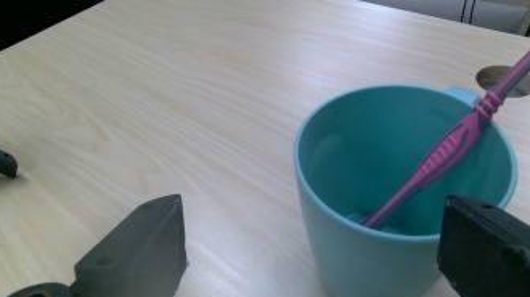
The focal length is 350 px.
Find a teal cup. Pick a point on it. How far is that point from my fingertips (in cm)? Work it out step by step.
Where the fingertips would meet: pixel (309, 212), depth: about 11.2 cm
Teal cup: pixel (368, 135), depth: about 18.7 cm
Ahead = object depth - fingertip depth = 18.7 - 11.2 = 7.5 cm
Right of the fingertips: about 3.7 cm
Down from the fingertips: about -3.7 cm
Distance = sqrt(ahead^2 + right^2 + down^2) = sqrt(7.5^2 + 3.7^2 + (-3.7)^2) = 9.1 cm
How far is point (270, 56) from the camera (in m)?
0.39
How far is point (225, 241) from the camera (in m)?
0.24
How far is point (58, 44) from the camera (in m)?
0.46
